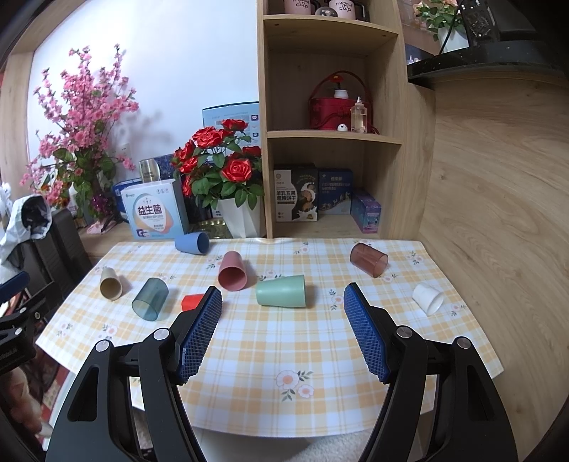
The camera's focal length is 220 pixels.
1. Starting at the middle of the photo, does the path to the translucent maroon tumbler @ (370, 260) head away from or towards the right border?
towards
2. After the wrist spins the camera 360 degrees about its viewing axis, where does the translucent maroon tumbler appear, left or right?
right
